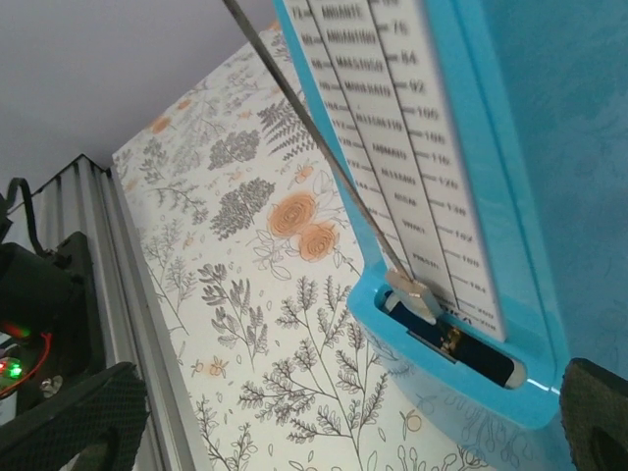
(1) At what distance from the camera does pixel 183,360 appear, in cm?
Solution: 28.1
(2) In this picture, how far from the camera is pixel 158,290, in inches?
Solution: 13.4
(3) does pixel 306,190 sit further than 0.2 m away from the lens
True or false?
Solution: True.
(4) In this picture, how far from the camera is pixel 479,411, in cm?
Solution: 12.0
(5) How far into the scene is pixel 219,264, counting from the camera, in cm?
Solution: 32.3
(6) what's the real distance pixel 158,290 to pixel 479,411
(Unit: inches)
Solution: 11.0
